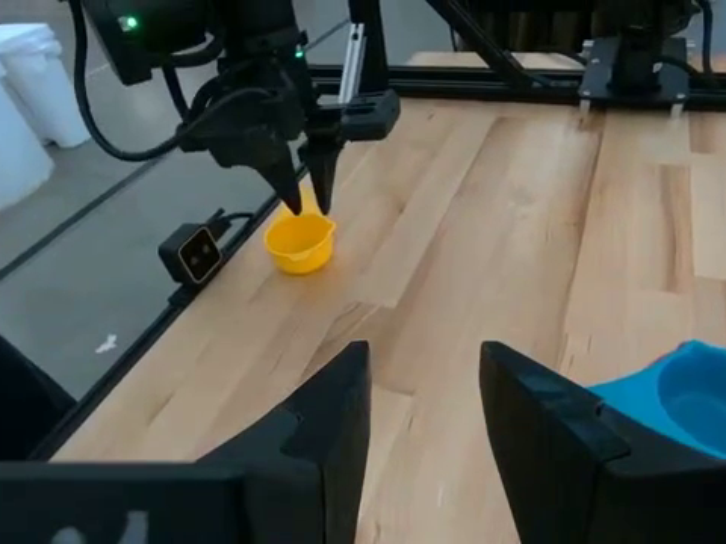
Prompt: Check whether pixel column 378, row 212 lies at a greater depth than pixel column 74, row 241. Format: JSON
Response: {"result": false}

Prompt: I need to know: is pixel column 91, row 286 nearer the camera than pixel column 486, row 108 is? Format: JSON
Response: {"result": false}

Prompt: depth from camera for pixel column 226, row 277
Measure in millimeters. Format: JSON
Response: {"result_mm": 499}

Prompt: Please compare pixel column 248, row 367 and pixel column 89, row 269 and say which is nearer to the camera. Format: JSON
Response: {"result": "pixel column 248, row 367"}

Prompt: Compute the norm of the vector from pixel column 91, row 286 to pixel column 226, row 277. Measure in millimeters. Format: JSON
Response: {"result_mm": 1691}

